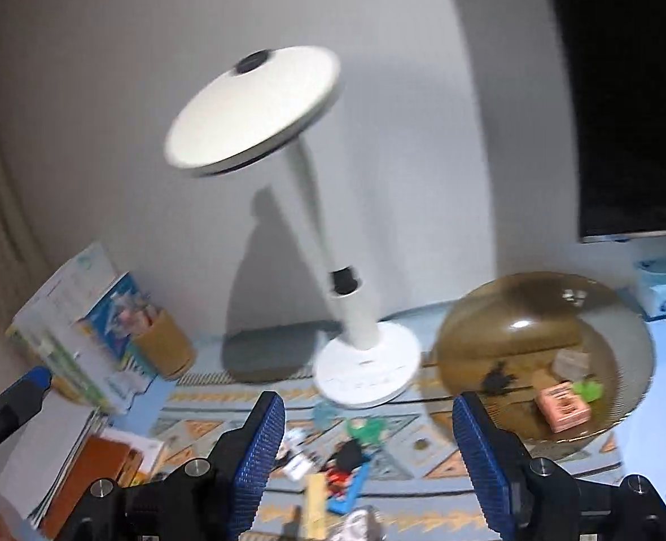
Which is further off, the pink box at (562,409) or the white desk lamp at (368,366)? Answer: the white desk lamp
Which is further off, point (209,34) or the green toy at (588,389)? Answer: point (209,34)
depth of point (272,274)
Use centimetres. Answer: about 56.9 centimetres
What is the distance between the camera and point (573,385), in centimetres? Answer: about 31.9 centimetres
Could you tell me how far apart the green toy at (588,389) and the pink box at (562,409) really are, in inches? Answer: about 2.2 inches
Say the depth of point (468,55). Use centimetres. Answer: about 33.2 centimetres
